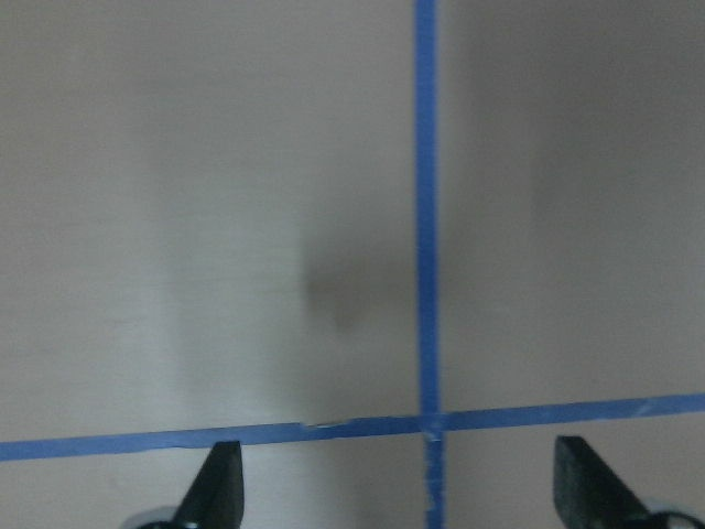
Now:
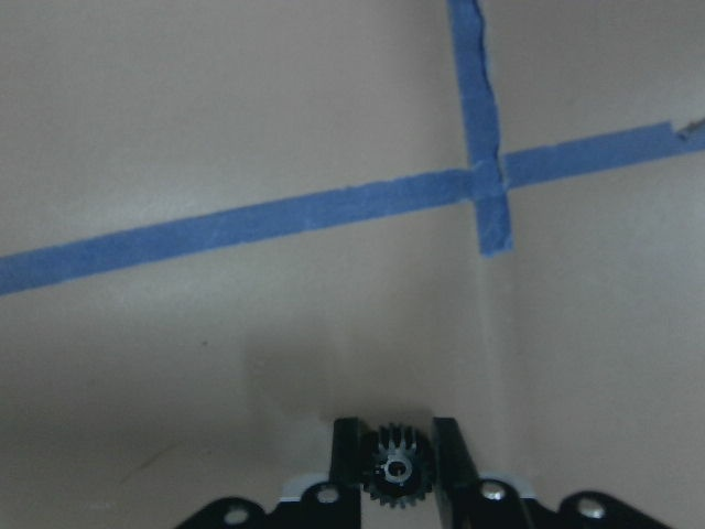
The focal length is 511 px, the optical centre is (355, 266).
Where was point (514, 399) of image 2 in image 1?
out of view
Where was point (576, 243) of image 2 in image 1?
out of view
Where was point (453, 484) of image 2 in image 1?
on the gripper
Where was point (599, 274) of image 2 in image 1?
out of view
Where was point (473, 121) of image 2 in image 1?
out of view
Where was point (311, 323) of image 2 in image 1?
out of view
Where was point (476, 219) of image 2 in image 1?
out of view
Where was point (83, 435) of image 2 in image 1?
out of view
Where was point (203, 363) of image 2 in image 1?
out of view
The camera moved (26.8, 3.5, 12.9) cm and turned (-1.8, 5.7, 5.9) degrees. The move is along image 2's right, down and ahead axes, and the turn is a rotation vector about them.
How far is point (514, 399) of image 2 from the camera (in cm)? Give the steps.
Same point in image 1: out of view, so can't triangulate
Depth by eye ≈ 16.6 cm
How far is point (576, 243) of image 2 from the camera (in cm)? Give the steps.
Same point in image 1: out of view, so can't triangulate
Depth by eye ≈ 15.8 cm
